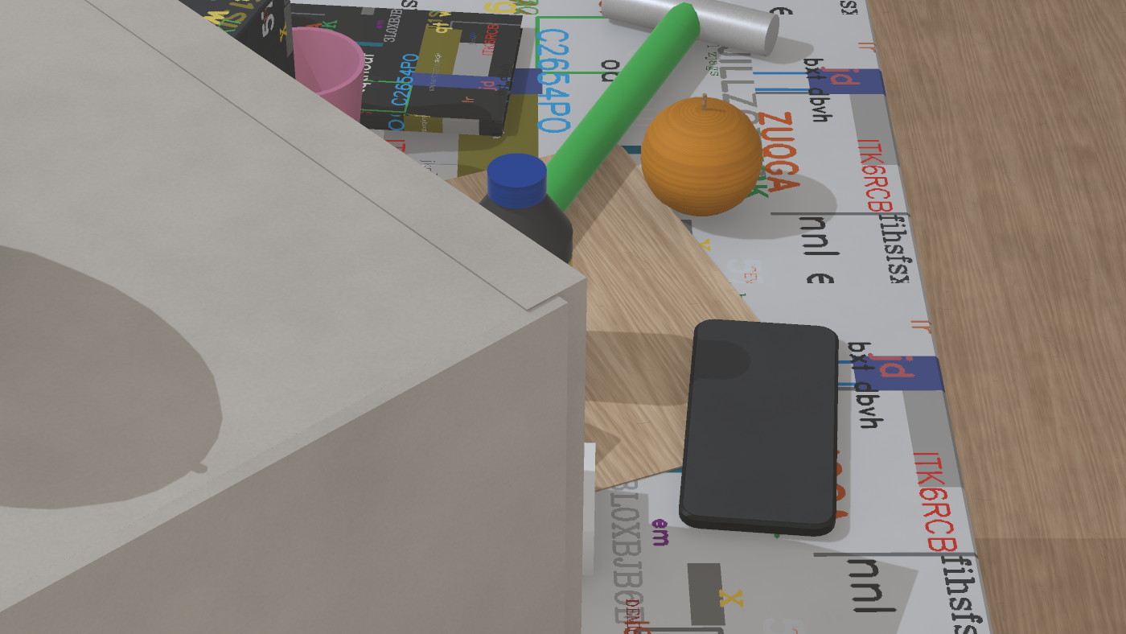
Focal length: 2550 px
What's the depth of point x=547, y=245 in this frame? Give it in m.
1.28 m
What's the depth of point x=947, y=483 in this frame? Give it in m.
1.28 m
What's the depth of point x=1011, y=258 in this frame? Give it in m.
2.57 m
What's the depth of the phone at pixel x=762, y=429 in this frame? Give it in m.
1.30 m
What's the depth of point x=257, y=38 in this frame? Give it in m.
1.07 m
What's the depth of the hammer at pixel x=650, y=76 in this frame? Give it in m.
1.54 m
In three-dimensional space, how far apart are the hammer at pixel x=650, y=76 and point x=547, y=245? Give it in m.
0.28 m
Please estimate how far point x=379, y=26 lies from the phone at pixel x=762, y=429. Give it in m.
0.44 m
